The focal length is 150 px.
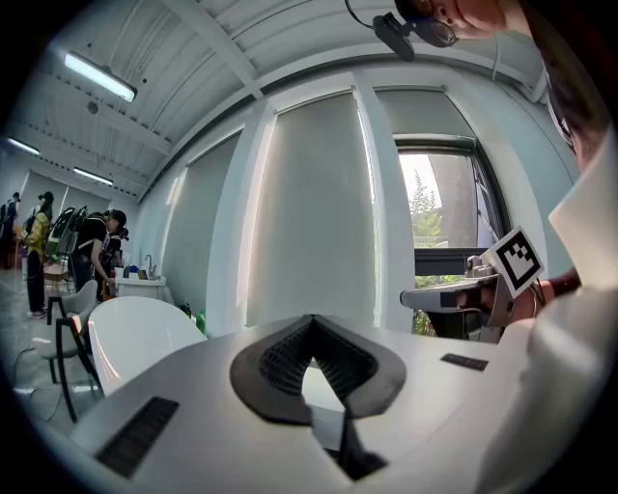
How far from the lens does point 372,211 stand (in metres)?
0.693

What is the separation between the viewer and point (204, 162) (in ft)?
5.174

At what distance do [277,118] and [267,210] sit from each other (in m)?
1.069

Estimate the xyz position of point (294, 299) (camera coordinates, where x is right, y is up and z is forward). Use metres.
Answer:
(-0.087, -0.296, 0.761)

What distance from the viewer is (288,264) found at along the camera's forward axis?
0.813m

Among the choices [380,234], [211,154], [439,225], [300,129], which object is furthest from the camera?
[211,154]

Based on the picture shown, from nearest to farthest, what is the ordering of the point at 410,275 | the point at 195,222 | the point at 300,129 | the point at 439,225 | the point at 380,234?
the point at 410,275
the point at 380,234
the point at 439,225
the point at 300,129
the point at 195,222

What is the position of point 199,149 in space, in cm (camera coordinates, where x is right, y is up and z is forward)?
(-156.2, 136.5, 153.8)

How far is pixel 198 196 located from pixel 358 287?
188.9 cm

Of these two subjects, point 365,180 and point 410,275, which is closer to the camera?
point 410,275

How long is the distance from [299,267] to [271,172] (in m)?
0.747

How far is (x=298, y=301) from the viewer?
74.9 centimetres

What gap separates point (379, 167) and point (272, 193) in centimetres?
69.6

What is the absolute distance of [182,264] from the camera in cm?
129.9

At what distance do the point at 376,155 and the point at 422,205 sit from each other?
1.564 ft

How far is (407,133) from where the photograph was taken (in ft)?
2.293

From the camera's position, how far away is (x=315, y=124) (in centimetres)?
95.6

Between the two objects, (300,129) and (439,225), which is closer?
(439,225)

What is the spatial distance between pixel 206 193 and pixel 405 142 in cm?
190.2

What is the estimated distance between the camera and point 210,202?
4.259ft

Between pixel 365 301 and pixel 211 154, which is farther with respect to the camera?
pixel 211 154

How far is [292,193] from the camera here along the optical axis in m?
0.897

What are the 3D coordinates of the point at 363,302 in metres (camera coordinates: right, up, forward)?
(0.249, -0.267, 0.631)
